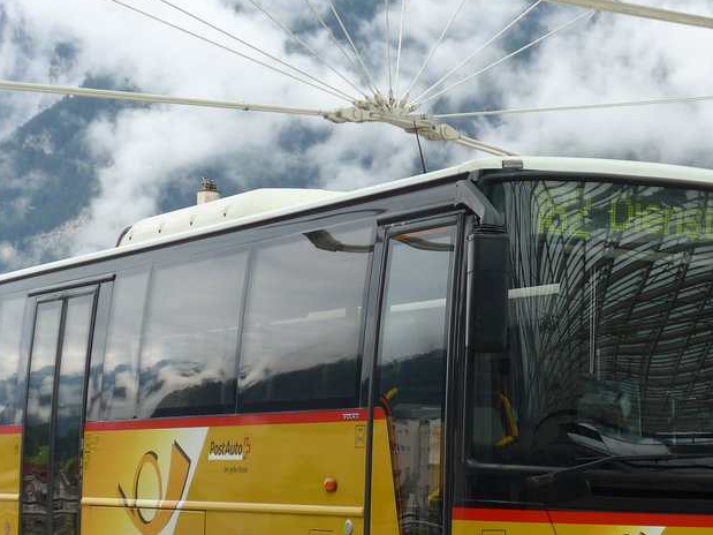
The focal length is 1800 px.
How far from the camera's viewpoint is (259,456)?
11.0 meters

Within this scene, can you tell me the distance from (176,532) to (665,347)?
419 cm

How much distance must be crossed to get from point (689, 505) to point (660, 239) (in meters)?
1.40

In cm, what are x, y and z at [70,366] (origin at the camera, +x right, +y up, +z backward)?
(-221, -77, -1406)

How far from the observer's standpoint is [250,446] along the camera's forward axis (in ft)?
36.4

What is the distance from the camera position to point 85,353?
13826 millimetres

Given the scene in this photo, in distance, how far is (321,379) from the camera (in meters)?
10.4

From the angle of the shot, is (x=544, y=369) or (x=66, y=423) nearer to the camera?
(x=544, y=369)

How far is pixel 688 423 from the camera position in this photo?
9.07 m

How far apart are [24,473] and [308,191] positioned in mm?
4107

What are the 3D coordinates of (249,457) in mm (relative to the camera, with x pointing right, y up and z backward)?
(-661, -1169, -11095)

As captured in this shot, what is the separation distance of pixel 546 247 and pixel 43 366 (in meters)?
6.49

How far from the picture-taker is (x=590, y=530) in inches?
350

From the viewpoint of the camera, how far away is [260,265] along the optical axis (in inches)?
451

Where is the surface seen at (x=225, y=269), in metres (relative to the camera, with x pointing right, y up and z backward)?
(-0.86, -0.01, -11.92)

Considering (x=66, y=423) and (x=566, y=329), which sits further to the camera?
(x=66, y=423)

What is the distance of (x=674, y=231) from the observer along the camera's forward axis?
9.43 m

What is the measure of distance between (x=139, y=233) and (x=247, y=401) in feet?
11.8

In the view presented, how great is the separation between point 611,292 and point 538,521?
4.05ft

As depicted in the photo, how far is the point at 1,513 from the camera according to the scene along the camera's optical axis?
592 inches
